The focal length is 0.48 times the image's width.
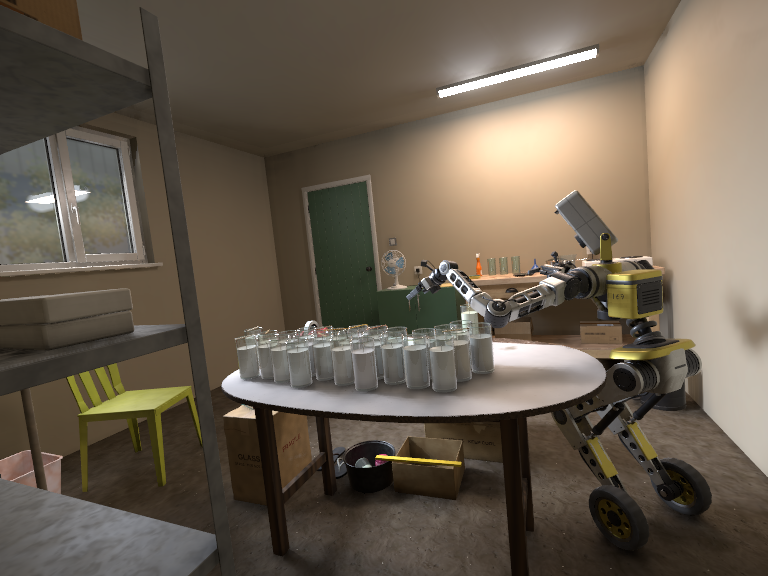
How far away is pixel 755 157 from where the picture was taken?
5.313 feet

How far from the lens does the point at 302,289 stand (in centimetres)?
468.2

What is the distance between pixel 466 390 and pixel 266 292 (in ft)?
12.569

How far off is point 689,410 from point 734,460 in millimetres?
587

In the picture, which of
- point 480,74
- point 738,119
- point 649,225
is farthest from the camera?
point 649,225

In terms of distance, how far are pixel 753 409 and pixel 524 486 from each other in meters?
1.249

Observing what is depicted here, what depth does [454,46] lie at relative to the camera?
255.7 cm

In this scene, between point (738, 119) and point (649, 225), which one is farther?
point (649, 225)

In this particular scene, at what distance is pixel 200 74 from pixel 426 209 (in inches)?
89.78

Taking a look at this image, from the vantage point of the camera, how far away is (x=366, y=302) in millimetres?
4366

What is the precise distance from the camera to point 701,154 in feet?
7.046

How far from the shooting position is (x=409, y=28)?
7.554 ft

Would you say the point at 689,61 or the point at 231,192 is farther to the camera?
the point at 231,192

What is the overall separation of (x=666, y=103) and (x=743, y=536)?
2631 mm

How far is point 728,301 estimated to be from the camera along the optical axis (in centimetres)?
194.1

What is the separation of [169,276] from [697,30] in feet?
13.464

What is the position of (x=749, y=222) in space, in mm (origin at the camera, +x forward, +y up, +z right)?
(1699, 293, 1638)

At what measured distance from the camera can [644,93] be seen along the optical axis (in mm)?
3155

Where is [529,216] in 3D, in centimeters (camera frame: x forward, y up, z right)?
(359.9, 67.9, 138.1)

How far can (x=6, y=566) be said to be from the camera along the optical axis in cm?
73.0

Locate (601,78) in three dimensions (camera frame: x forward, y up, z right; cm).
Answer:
(325.7, 180.0, 186.9)

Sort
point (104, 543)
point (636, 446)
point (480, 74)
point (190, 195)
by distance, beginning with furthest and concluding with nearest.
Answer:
1. point (190, 195)
2. point (480, 74)
3. point (636, 446)
4. point (104, 543)

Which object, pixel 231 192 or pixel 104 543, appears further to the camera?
pixel 231 192
